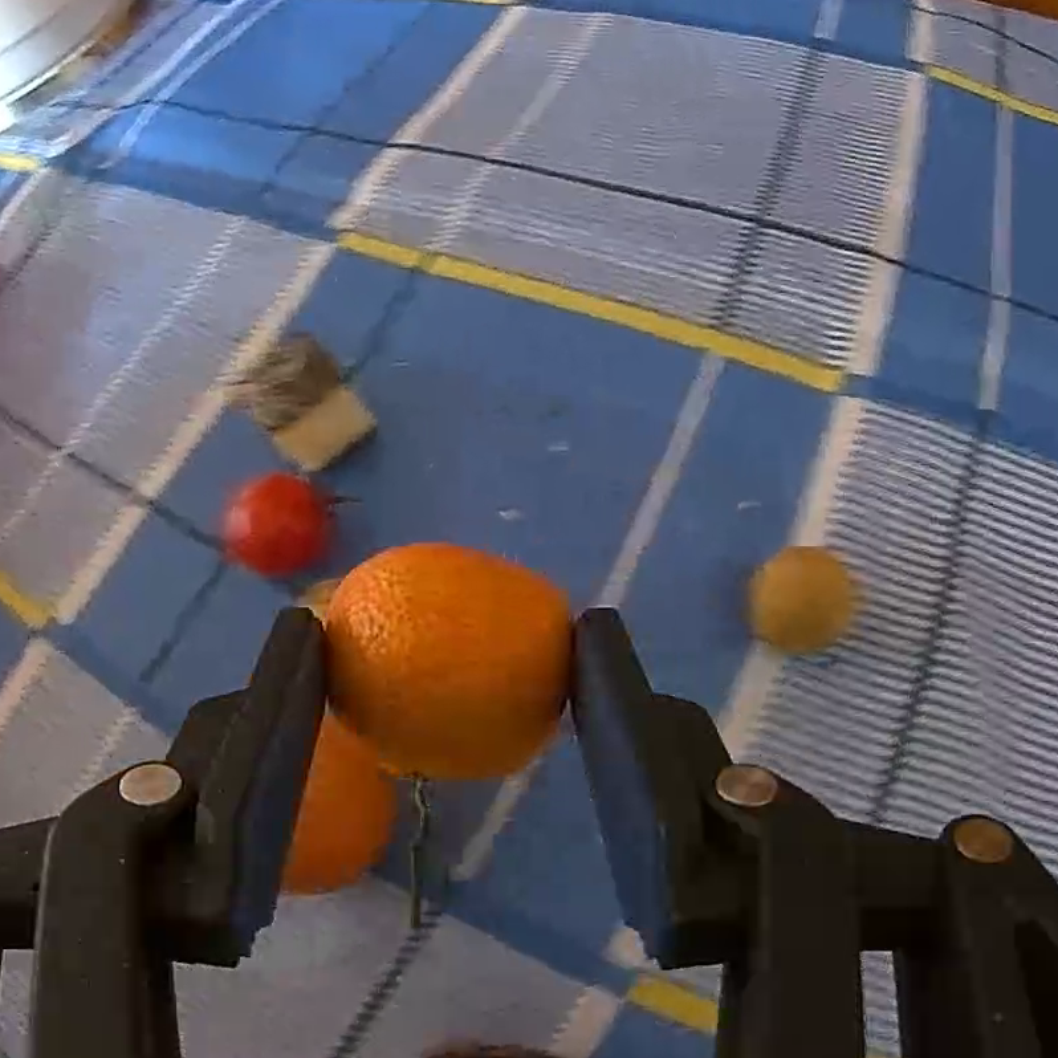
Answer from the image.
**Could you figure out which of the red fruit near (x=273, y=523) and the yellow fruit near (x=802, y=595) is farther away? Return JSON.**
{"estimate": "red fruit"}

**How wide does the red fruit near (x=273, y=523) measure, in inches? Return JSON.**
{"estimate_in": 1.1}

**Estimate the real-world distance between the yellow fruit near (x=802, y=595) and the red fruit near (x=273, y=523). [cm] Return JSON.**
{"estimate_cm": 12.2}

